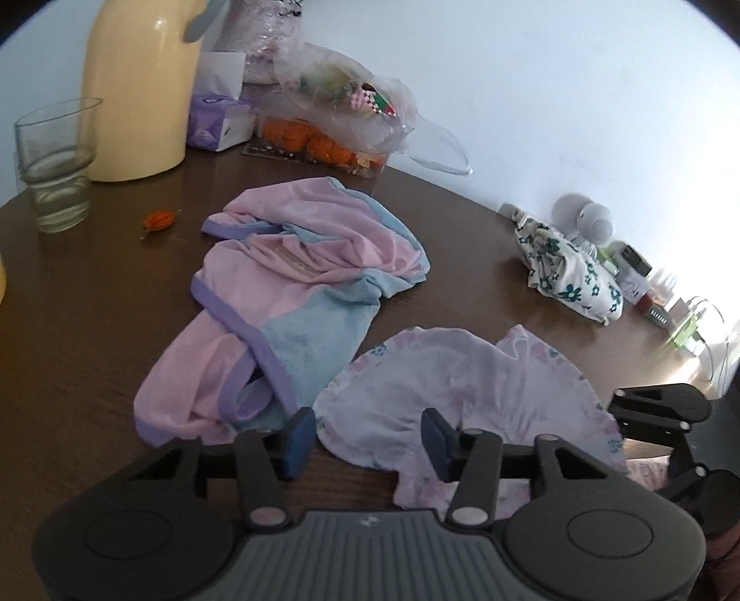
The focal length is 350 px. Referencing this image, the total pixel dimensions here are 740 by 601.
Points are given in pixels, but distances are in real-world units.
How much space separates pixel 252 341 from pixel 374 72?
0.53 m

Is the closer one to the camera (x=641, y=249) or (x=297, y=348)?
(x=297, y=348)

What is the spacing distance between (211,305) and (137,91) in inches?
10.12

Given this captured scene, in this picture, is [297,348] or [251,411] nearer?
[251,411]

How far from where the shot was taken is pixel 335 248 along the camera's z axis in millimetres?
248

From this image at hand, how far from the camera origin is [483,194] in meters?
0.59

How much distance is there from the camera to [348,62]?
1.042 ft

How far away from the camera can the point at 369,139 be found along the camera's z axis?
34.0 cm

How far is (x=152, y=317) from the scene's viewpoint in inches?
7.40

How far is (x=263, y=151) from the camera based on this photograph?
430 millimetres

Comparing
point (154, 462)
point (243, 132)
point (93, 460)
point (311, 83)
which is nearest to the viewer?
point (154, 462)

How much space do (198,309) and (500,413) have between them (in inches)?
7.59

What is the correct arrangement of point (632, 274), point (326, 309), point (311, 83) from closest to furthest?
point (326, 309) < point (311, 83) < point (632, 274)

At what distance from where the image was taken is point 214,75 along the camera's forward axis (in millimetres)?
325

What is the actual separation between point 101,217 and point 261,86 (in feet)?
1.00

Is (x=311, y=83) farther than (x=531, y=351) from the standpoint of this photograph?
Yes

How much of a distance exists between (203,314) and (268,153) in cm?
34.1

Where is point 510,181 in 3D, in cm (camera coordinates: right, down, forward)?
(26.4, -28.5, 56.2)

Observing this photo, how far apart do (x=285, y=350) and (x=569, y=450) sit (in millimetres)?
151

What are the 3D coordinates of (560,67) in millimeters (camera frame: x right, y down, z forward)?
(334, -467, 396)

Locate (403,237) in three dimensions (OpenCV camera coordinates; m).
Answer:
(0.032, -0.092, 0.321)

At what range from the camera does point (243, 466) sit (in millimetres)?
78

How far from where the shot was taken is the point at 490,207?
0.60m
